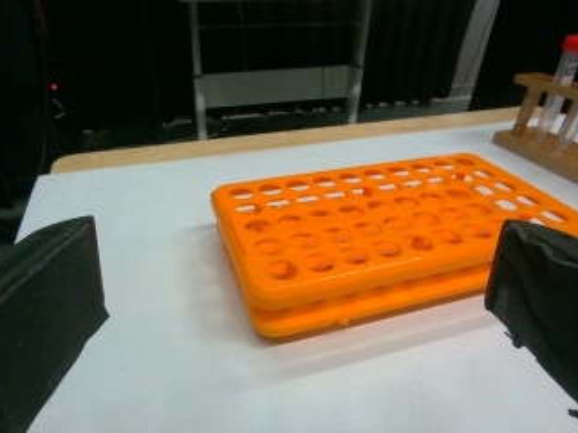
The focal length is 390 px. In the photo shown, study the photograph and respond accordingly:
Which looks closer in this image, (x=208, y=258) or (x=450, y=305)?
(x=450, y=305)

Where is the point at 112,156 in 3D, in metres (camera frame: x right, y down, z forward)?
(-0.227, -0.078, 0.487)

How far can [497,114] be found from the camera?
0.686 metres

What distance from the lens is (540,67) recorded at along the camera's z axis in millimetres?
1311

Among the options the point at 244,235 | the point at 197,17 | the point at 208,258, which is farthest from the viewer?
the point at 197,17

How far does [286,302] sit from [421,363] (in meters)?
0.091

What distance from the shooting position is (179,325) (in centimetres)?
24.5

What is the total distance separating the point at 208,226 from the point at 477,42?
2.829m

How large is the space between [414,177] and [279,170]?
0.156 meters

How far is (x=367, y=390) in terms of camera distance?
21.7 cm

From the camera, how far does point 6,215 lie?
126.5cm

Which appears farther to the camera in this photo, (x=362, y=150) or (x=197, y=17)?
(x=197, y=17)

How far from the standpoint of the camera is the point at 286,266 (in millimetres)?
230

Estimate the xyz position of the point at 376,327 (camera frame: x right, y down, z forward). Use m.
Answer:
(0.055, 0.071, 0.255)

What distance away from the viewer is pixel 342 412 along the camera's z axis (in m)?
0.205

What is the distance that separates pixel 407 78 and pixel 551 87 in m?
2.256

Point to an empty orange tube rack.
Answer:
(378,235)

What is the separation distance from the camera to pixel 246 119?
2.242 m
